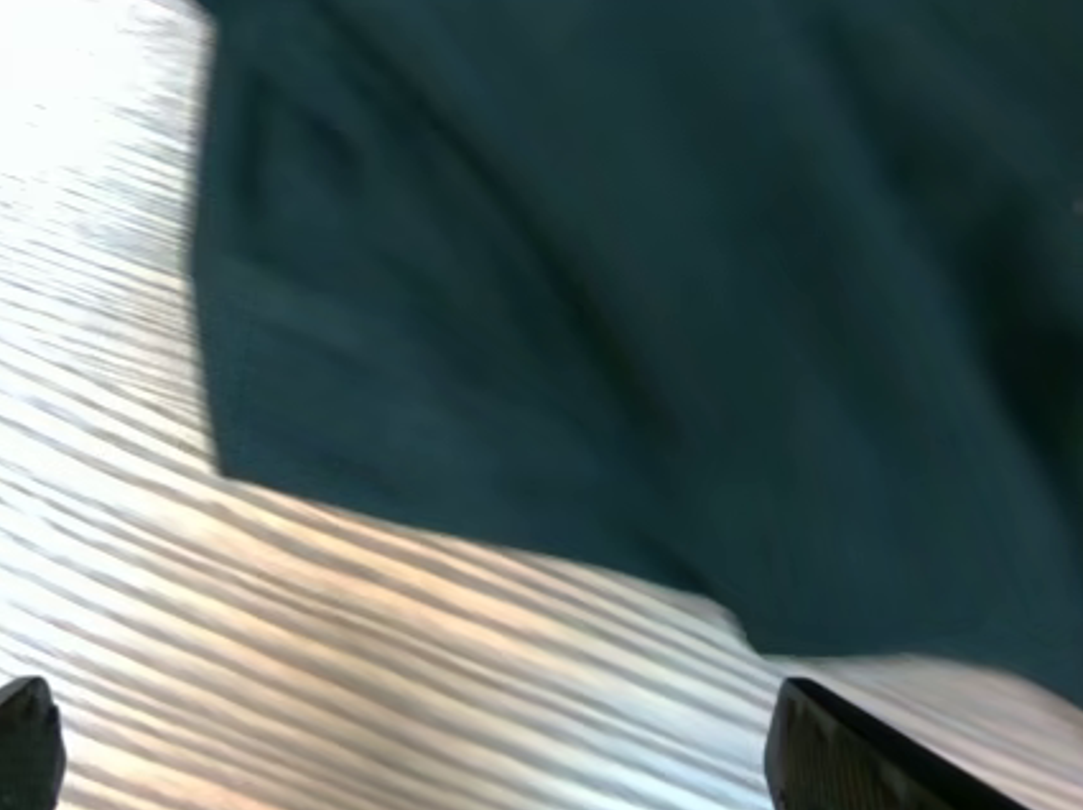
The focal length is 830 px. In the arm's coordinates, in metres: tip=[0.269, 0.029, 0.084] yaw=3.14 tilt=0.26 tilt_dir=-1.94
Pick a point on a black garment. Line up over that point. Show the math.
Black garment: pixel (717, 276)
Going straight down, the gripper lands at: (377, 484)
Offset right in the image ≈ 0.078 m
Offset up in the image ≈ 0.047 m
Image right, in the arm's axes = (cos(yaw), sin(yaw)) = (cos(3.14), sin(3.14)) = (-1.000, 0.002)
Image up, in the arm's axes = (-sin(yaw), cos(yaw)) = (-0.002, -1.000)
Move = offset right · image right + offset up · image up = 0.078 · (-1.000, 0.002) + 0.047 · (-0.002, -1.000) = (-0.078, -0.047) m
New position = tip + move = (0.269, 0.029) + (-0.078, -0.047) = (0.191, -0.018) m
Distance to move = √((-0.078)² + (-0.047)²) = 0.091 m
Already lined up (within 0.02 m)? 0.091 ≥ 0.02, so no
